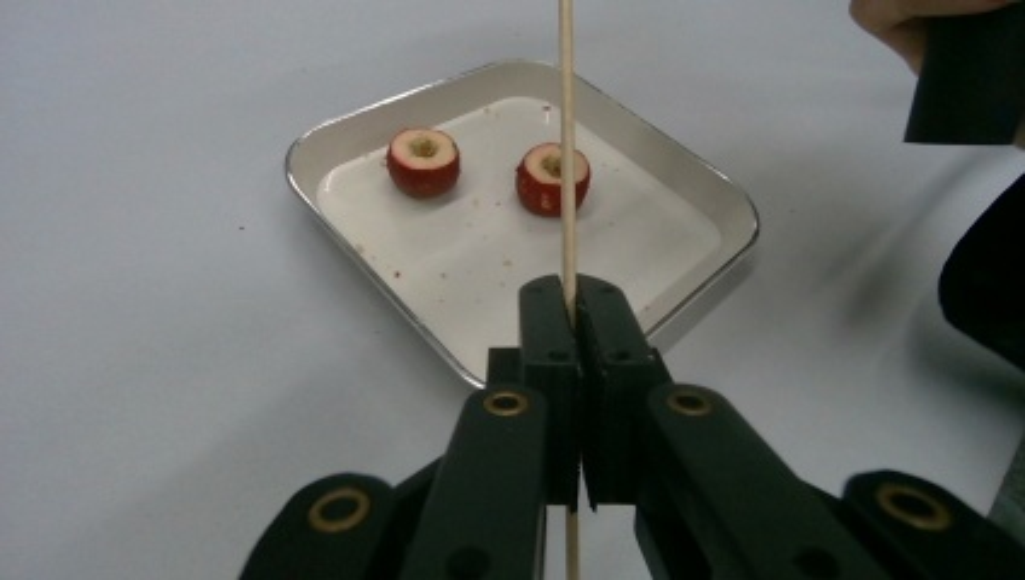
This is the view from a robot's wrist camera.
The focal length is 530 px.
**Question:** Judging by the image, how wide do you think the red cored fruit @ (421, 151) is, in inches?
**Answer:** 1.1 in.

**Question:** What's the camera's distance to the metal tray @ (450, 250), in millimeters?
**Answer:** 202 mm.

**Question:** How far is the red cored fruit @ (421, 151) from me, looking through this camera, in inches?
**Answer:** 8.5 in.

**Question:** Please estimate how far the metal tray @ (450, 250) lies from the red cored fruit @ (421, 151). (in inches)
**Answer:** 1.8 in.

